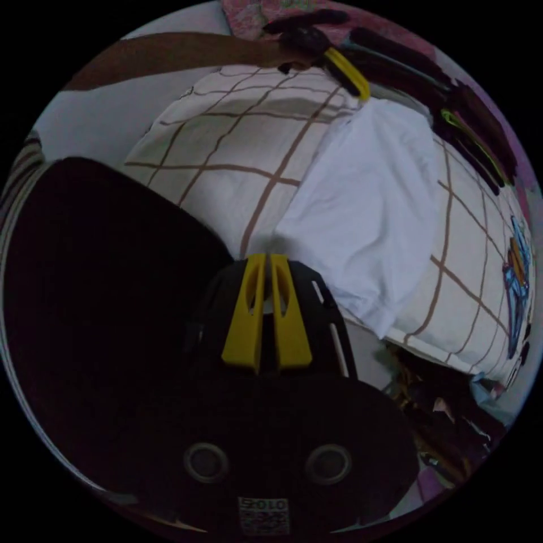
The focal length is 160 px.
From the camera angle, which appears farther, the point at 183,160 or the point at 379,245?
the point at 183,160

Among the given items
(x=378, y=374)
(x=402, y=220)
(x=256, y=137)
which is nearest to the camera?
(x=402, y=220)

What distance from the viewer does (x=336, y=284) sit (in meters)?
0.291

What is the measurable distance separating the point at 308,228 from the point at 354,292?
154mm

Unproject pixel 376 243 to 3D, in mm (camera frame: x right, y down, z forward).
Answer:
(209, -68, 275)

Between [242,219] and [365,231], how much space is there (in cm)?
27.6

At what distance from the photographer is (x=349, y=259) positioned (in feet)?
0.926

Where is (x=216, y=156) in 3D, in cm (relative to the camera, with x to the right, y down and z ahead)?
(-17.5, -37.4, 39.2)

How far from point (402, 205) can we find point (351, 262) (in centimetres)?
19.5

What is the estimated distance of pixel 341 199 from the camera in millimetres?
283

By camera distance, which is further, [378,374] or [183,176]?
[378,374]

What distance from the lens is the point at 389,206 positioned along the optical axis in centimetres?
26.8

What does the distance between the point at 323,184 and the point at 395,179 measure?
0.188 m

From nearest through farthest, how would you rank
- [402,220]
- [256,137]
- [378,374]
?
[402,220] < [256,137] < [378,374]

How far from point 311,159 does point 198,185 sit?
332mm

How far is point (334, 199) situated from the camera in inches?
11.22

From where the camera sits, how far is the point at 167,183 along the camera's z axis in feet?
1.395

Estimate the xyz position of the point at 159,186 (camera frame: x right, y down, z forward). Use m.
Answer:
(-0.412, -0.330, 0.432)

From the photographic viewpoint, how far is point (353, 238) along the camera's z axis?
0.919ft

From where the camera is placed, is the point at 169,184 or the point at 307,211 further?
the point at 169,184

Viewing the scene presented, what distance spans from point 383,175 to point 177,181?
1.978 ft

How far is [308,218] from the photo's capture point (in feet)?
0.955

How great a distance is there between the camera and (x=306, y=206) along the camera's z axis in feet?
0.964
